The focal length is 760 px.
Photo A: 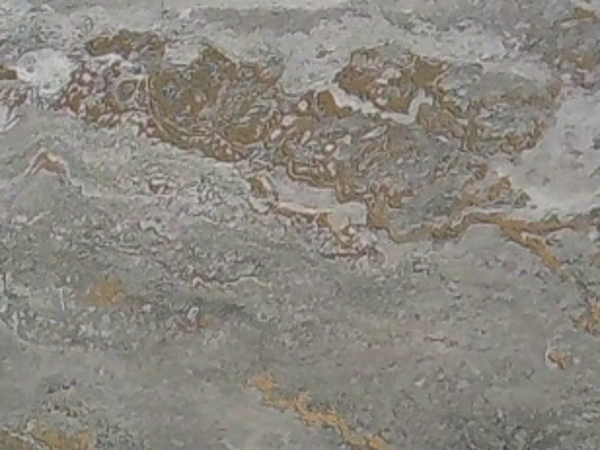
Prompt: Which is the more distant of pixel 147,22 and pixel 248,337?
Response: Pixel 147,22.

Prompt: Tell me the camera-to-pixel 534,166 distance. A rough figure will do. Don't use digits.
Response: One hundred sixty-nine millimetres.

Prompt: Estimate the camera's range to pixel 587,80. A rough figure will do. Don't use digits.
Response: One hundred seventy-two millimetres.

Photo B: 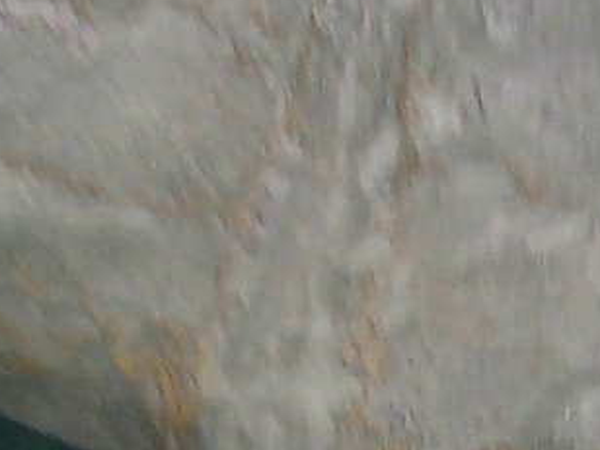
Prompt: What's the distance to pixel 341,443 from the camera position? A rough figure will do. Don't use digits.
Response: One hundred seventy-five millimetres.

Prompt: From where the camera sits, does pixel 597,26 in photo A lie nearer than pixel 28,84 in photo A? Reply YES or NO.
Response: YES.

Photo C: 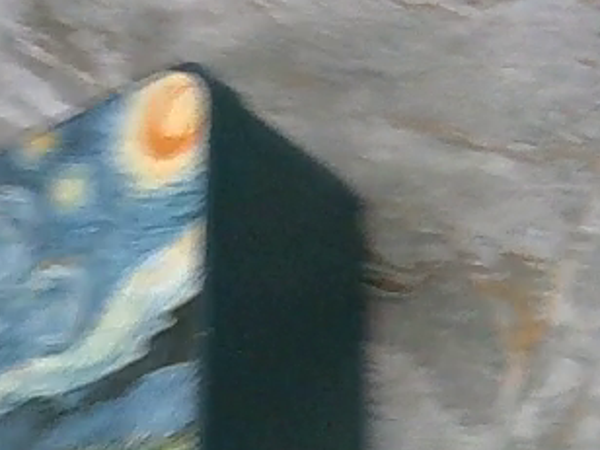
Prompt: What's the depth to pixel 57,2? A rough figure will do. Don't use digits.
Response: Three hundred eighty-three millimetres.

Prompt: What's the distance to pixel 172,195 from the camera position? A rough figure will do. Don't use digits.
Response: One hundred eighty-four millimetres.

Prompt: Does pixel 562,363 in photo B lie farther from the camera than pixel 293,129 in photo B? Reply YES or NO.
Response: NO.

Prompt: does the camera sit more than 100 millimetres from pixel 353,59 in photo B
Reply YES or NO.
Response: YES.

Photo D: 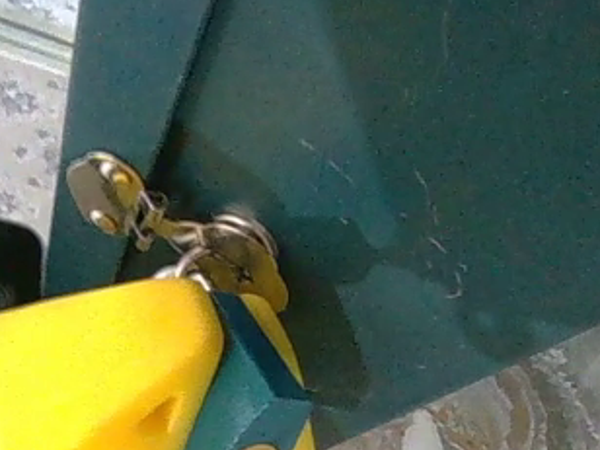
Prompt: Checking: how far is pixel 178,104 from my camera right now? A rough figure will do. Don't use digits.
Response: One hundred thirteen millimetres.

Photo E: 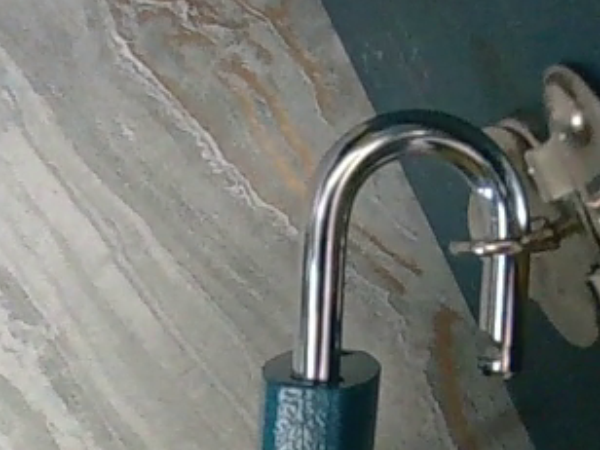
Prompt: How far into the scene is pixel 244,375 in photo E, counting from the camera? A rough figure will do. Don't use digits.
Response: One hundred twelve millimetres.

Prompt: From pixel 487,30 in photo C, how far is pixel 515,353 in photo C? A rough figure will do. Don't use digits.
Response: One hundred four millimetres.

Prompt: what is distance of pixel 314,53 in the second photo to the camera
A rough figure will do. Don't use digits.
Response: One hundred ninety-seven millimetres.

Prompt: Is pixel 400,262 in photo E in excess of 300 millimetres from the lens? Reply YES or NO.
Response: NO.

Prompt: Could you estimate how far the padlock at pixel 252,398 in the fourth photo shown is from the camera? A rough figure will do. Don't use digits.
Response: Ninety-nine millimetres.

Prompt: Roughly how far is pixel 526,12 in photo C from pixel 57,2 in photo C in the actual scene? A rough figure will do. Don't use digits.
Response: Two hundred thirty-eight millimetres.

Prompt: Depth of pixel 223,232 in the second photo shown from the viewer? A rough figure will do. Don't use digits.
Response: One hundred ninety-three millimetres.

